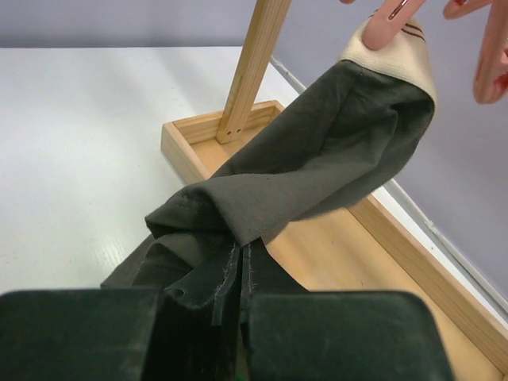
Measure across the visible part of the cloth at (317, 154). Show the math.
Actual size ≈ 15.8 cm
Edge pixels: (190, 267), (428, 56)
Size in the image = √((428 − 190)² + (267 − 56)²) = 318 px
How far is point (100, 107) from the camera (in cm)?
52.3
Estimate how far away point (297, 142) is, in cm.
17.5
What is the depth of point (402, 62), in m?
0.151
